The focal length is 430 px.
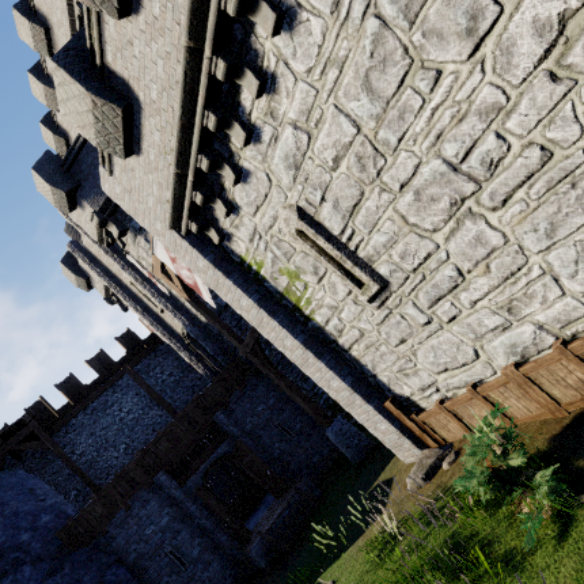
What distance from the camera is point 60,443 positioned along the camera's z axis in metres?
20.5

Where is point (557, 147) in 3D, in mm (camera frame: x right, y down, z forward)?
(3055, -1638, 5375)

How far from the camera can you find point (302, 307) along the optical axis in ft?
33.9

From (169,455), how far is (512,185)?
13.7 m

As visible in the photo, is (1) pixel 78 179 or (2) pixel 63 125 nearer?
(1) pixel 78 179

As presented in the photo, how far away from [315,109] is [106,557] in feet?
47.3

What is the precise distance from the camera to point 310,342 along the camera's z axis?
10.4 metres

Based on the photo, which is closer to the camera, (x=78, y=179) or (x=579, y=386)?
(x=579, y=386)

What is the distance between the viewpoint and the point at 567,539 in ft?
16.8

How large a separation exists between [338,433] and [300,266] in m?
7.07

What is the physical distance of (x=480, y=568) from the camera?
5758 millimetres

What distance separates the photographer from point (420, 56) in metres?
5.72

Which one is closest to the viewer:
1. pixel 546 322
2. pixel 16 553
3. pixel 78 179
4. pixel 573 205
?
pixel 573 205

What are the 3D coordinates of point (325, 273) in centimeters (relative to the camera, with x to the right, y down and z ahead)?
(66, -33, 912)

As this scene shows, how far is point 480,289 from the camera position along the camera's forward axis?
23.3 ft

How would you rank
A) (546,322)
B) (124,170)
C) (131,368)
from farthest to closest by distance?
(131,368) → (124,170) → (546,322)

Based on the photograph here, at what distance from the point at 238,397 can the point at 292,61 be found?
43.6 feet

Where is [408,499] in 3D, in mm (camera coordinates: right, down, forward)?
(2425, 4398, 8941)

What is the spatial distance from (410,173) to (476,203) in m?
1.02

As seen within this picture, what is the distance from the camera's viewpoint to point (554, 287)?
20.8 feet

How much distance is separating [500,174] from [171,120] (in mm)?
5878

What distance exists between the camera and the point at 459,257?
6980 mm
